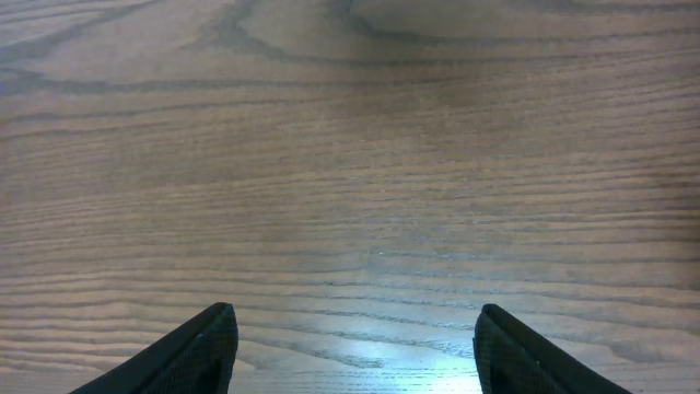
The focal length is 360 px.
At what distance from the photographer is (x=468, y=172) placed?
23.5 cm

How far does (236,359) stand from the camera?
0.873 feet

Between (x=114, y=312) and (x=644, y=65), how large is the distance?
1.366ft

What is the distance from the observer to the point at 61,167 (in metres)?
0.292

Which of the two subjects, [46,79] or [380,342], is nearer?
[380,342]

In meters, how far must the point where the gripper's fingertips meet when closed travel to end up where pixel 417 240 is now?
0.153

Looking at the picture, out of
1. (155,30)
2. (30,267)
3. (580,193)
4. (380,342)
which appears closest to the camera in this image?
(580,193)

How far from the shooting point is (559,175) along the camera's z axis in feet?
0.738

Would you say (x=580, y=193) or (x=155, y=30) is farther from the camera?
(x=155, y=30)

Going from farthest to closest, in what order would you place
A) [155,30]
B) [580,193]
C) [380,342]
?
1. [155,30]
2. [380,342]
3. [580,193]

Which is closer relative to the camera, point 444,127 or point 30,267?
point 444,127

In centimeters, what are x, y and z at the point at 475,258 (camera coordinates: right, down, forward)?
(8.1, 4.1, 23.5)

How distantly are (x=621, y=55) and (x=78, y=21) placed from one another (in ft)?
1.312

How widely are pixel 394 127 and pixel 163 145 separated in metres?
0.178

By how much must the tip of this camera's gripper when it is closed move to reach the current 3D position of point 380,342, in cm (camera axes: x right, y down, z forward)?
(2.0, 6.7, 15.2)

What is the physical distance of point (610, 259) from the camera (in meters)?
0.220

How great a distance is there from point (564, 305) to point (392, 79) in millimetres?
186

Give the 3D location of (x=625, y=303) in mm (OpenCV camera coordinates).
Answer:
(170, 66, 219)

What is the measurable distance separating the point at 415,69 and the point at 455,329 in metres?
0.177

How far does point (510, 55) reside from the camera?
9.01 inches

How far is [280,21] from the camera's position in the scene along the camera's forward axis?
0.840ft

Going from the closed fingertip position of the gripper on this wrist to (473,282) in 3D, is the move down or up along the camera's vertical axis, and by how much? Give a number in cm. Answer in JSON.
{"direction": "down", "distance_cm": 2.3}

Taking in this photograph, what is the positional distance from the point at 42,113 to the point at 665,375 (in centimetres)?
49.2

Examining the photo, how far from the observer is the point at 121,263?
28.3cm

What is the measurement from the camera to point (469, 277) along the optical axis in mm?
236

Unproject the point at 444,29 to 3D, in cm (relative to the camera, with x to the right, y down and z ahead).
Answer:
(6.2, -11.2, 23.6)

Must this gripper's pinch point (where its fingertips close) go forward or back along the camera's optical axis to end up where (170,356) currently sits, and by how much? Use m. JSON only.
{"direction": "back", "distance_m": 0.030}
